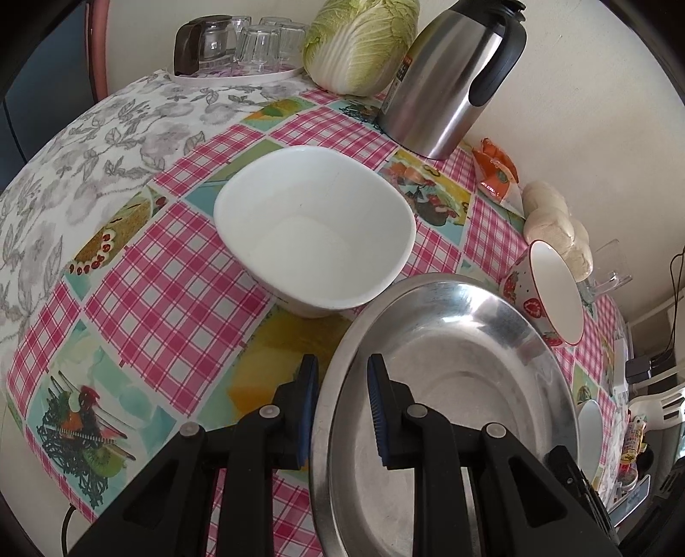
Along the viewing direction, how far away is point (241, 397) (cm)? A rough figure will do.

It's 15 cm away.

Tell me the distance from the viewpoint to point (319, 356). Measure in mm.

171 mm.

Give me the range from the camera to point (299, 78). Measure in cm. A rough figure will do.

Roughly 33 cm from the viewpoint.

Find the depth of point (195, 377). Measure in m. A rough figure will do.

Close to 0.14 m.

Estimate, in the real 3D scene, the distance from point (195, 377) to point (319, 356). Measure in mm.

approx 83 mm

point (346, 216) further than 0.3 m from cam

Nope.

